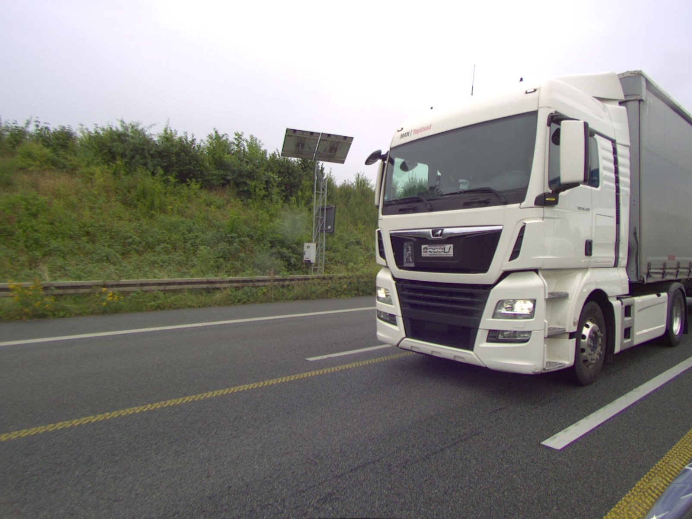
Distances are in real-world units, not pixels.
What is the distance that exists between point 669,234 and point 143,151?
20333mm

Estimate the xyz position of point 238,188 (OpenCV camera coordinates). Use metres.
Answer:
(-5.75, -3.65, 23.12)

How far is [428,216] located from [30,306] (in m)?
9.15

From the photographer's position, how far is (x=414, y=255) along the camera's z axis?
543 centimetres

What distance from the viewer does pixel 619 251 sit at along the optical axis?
550 centimetres

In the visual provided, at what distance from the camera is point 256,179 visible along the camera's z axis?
73.5 feet

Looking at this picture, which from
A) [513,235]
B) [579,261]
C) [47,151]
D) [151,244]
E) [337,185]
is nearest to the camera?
[513,235]

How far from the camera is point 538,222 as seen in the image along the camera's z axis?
426 centimetres

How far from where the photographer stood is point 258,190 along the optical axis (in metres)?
22.2

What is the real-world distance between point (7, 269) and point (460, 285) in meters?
12.8

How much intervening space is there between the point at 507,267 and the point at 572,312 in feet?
3.11

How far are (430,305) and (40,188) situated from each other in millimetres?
17652

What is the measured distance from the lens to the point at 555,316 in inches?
186

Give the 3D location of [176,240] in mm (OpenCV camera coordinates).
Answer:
(-6588, -719, 16826)

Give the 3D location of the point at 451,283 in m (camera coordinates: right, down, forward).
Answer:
(1.27, 0.28, 5.14)

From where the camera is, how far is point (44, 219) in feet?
46.5

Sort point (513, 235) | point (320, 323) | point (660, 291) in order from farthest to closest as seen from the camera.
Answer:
point (320, 323) → point (660, 291) → point (513, 235)

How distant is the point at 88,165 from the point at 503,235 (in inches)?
774

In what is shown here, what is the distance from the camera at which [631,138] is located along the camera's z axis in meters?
6.00

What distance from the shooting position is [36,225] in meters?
14.1

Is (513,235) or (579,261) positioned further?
(579,261)

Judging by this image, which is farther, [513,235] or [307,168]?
[307,168]

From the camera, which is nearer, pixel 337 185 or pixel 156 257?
pixel 156 257
